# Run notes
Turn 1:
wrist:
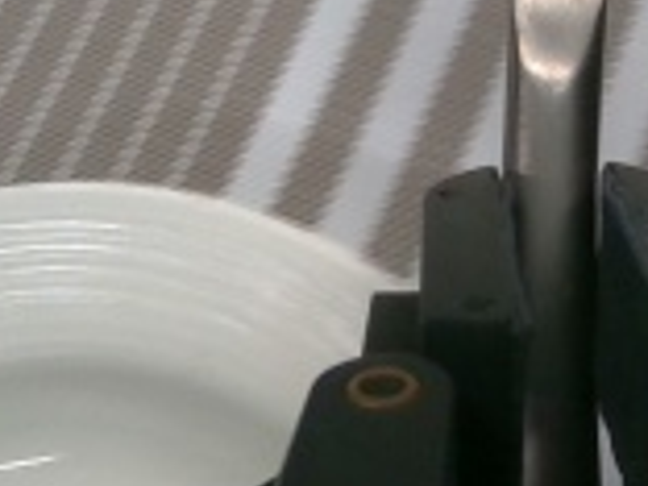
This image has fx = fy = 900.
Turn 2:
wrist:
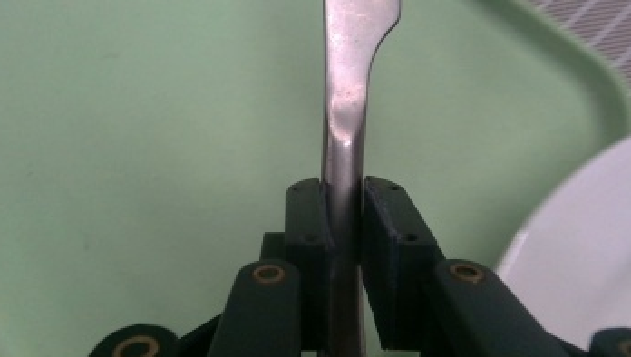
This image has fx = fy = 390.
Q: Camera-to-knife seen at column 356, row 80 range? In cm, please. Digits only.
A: 9.4
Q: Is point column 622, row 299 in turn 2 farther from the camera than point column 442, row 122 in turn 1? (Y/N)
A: N
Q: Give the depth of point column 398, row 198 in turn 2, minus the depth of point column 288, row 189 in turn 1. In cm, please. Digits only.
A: -10.3
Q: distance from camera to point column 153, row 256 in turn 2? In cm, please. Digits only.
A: 16.7
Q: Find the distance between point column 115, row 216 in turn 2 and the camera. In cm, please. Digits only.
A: 17.3
